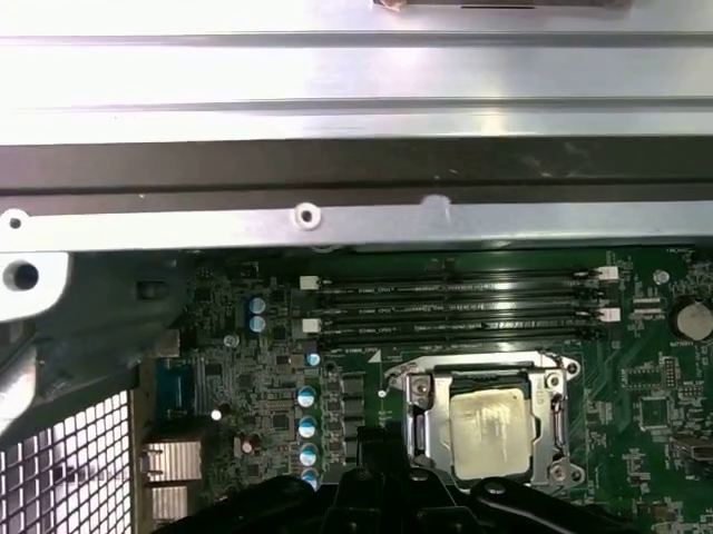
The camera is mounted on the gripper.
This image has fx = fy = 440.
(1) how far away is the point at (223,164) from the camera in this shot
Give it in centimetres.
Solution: Approx. 7.6 cm.
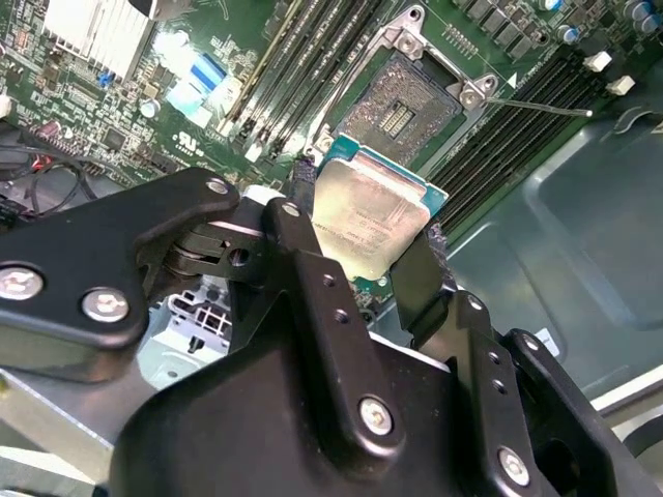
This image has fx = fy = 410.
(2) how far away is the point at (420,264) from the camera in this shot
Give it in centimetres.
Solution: Approx. 14.4 cm.
